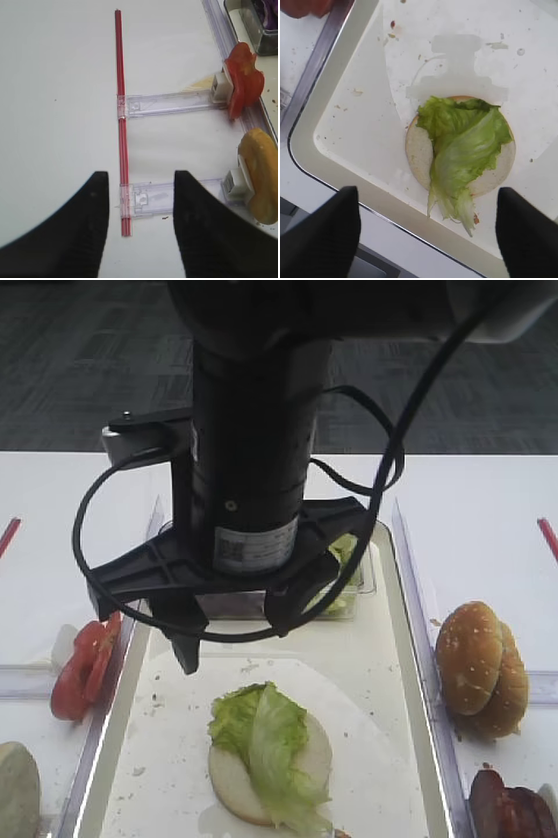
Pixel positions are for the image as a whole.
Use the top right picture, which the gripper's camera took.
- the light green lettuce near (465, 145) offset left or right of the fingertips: right by 2.8 cm
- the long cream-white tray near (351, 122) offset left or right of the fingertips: left by 6.9 cm
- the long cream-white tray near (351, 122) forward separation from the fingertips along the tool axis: 14.4 cm
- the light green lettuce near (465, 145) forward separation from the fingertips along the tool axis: 9.5 cm
